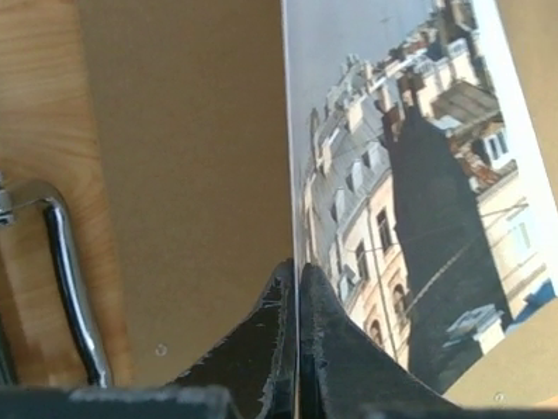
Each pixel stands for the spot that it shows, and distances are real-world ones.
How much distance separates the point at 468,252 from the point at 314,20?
144 mm

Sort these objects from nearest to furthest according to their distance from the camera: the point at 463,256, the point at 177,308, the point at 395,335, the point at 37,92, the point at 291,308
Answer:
the point at 291,308 < the point at 37,92 < the point at 177,308 < the point at 395,335 < the point at 463,256

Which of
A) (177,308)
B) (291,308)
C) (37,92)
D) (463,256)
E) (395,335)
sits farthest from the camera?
(463,256)

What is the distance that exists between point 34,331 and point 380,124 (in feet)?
0.581

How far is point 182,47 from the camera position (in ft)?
0.848

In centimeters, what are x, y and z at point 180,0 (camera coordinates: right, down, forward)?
(-4.1, -8.8, 25.7)

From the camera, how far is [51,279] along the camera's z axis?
9.82 inches

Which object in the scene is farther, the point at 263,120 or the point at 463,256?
the point at 463,256

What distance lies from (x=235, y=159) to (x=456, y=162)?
0.117 meters

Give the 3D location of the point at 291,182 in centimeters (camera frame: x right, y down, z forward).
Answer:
(0.6, -1.3, 28.1)

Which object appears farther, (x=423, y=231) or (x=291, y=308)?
(x=423, y=231)

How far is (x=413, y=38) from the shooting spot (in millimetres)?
293

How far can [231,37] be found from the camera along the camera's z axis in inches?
10.46

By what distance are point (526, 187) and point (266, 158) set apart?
154 millimetres

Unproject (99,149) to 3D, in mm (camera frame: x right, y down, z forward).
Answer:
(-73, -24, 251)

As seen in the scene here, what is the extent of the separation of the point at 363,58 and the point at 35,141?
0.148 m

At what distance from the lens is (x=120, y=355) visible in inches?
10.33

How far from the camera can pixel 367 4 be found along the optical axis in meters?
0.283

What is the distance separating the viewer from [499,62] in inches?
12.42

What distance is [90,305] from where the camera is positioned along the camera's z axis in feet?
0.833

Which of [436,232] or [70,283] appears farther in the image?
[436,232]

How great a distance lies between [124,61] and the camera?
251 millimetres

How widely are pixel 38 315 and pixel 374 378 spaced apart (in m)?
0.203
